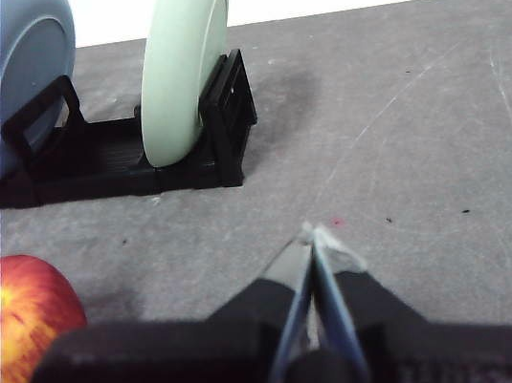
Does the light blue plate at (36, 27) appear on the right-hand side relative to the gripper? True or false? false
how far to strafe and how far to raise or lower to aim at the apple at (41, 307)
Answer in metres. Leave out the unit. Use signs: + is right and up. -0.131, -0.072
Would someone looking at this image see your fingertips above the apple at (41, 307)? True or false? true
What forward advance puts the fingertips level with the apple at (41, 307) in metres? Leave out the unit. 0.053
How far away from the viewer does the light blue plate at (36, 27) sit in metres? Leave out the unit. 0.351
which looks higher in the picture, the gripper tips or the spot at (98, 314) the gripper tips
